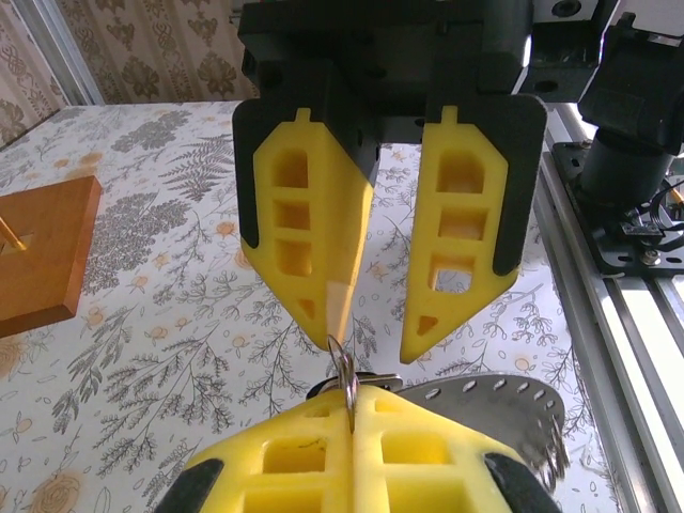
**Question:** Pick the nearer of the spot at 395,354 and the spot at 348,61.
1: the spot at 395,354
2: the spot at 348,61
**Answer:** 2

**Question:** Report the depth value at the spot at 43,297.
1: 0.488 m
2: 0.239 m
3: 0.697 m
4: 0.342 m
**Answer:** 4

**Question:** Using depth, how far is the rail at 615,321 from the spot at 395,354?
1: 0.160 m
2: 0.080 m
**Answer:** 1

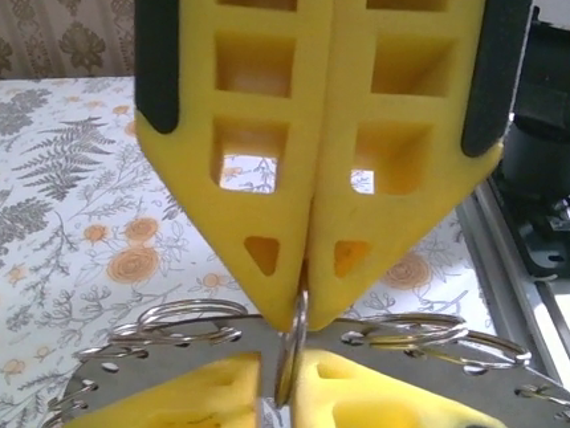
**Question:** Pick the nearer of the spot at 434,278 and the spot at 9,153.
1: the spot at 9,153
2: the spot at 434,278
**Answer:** 2

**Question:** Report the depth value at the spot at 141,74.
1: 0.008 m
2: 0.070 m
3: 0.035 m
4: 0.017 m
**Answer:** 2

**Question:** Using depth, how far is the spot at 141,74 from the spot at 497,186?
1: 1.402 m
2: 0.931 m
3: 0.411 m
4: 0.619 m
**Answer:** 3

